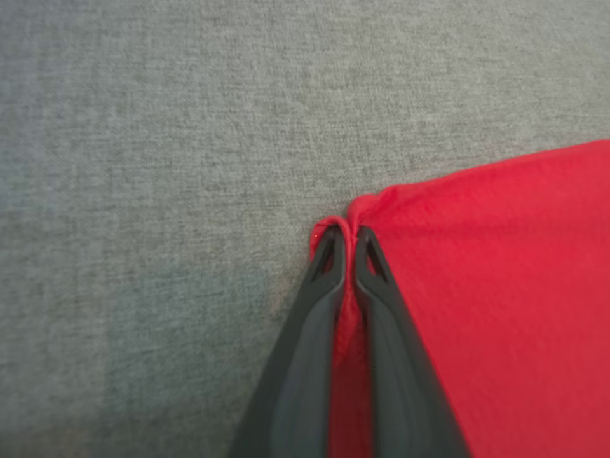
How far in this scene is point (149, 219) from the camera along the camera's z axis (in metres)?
0.09

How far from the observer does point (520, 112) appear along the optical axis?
0.11m

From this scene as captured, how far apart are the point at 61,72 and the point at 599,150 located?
0.19 m

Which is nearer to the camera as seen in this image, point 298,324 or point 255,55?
point 298,324

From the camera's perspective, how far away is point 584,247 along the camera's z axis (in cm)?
10.2

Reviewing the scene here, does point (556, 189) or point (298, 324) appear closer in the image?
point (298, 324)

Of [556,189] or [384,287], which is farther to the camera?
[556,189]

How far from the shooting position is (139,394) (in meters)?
0.08

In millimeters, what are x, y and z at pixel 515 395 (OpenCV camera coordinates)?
(62, 50, 87)

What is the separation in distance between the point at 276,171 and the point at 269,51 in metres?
0.04

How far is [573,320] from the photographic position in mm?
95

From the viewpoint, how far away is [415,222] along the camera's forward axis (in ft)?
0.31

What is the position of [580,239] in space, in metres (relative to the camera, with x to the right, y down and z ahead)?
(0.100, 0.004, 0.102)

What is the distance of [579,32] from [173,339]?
211 mm

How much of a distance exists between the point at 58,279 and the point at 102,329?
1.6cm

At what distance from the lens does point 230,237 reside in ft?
0.29

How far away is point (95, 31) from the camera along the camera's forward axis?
9.6 cm

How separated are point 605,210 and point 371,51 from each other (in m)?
0.11

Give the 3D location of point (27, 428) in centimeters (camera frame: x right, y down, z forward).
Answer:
(-6.2, 4.5, 7.4)

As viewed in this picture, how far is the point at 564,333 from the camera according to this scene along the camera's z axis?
0.09m

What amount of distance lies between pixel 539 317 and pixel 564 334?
0.036 feet
